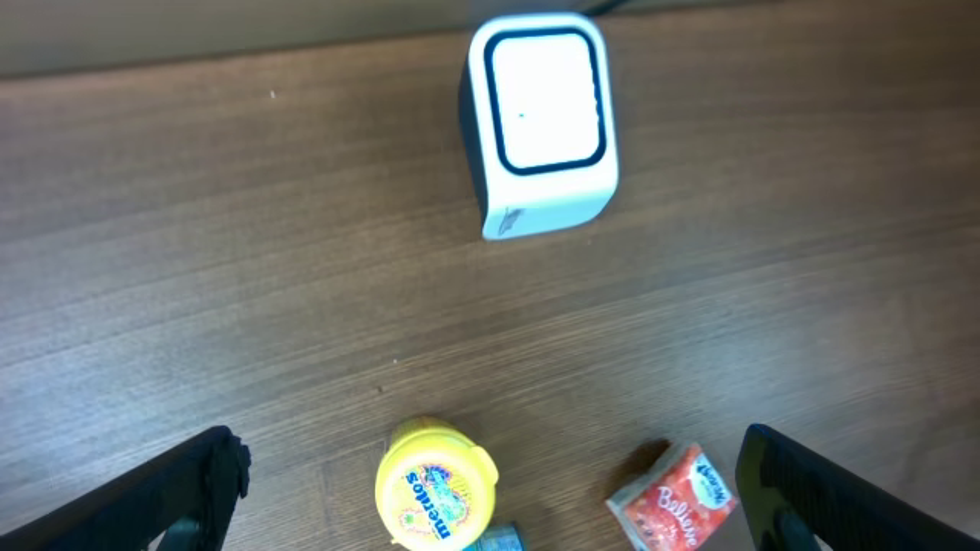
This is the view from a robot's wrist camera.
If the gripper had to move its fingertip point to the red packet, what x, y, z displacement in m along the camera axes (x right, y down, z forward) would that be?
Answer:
0.115, 0.113, 0.217
